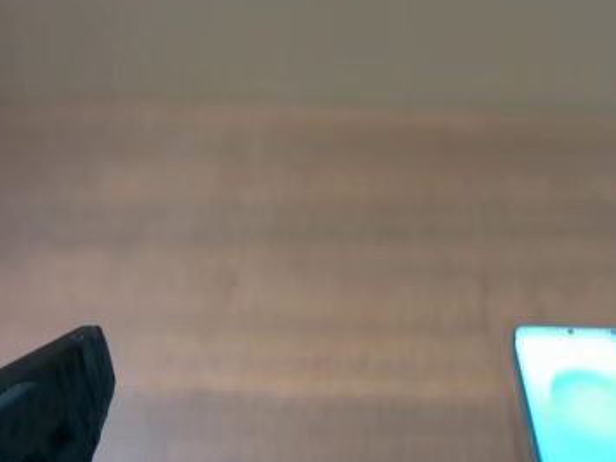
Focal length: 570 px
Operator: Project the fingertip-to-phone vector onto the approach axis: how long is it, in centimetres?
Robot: 13 cm
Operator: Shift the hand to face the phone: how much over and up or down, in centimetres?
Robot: 10 cm to the right, 17 cm down
